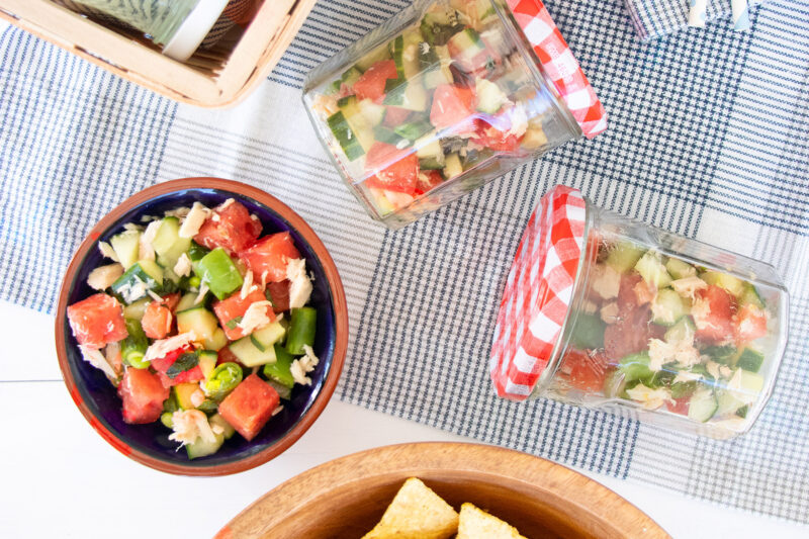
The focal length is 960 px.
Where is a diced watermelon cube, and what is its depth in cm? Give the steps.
Position in the image: (250, 406)
Opposite edges: (236, 429), (265, 382)
Size in pixels = √((265 - 236)² + (429 - 382)²) = 55 px
Real size ≈ 2.1 cm
Depth = focal length · real size / size in pixels = 960 · 2.1 / 55 = 36.7 cm
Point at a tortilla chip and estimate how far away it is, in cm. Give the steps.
Position in the image: (416, 515)
Opposite edges: (365, 534), (454, 510)
Size in pixels = √((454 - 365)² + (534 - 510)²) = 92 px
Real size ≈ 3.5 cm
Depth = focal length · real size / size in pixels = 960 · 3.5 / 92 = 36.5 cm
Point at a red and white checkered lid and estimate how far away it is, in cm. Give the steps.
Position in the image: (537, 292)
Opposite edges: (507, 397), (569, 187)
Size in pixels = √((569 - 507)² + (397 - 187)²) = 219 px
Real size ≈ 8.2 cm
Depth = focal length · real size / size in pixels = 960 · 8.2 / 219 = 35.9 cm
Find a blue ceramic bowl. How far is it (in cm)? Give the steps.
Position in the image: (155, 433)
Opposite edges: (139, 461), (276, 200)
Size in pixels = √((276 - 139)² + (461 - 200)²) = 295 px
Real size ≈ 11.4 cm
Depth = focal length · real size / size in pixels = 960 · 11.4 / 295 = 37.1 cm
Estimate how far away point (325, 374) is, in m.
0.38
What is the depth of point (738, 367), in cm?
35.2
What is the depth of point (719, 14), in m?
0.40
